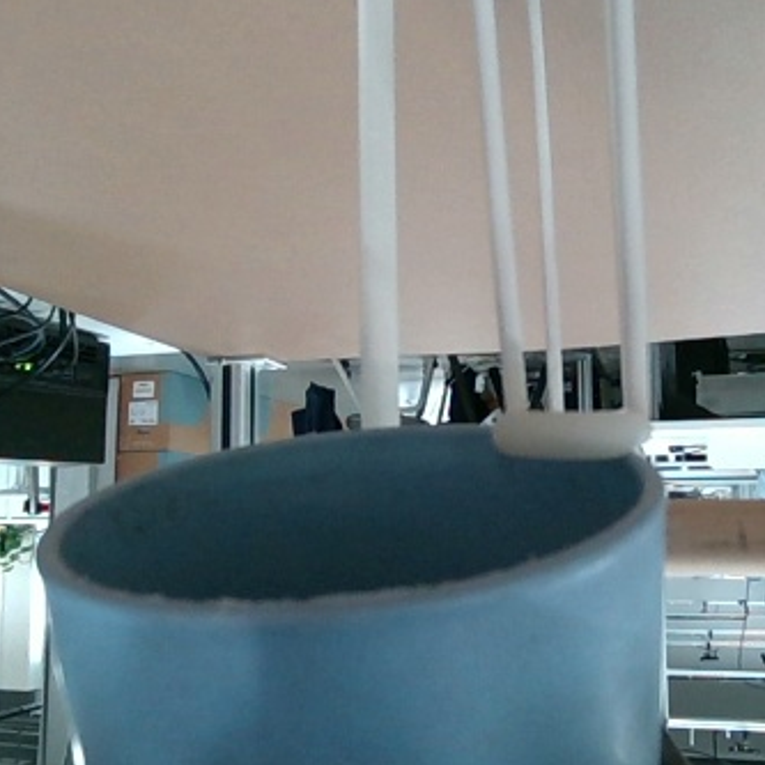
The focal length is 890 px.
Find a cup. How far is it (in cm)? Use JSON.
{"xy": [384, 717], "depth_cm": 7.7}
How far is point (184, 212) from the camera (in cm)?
48.3
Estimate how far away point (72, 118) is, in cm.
37.2
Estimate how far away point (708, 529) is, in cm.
15.0
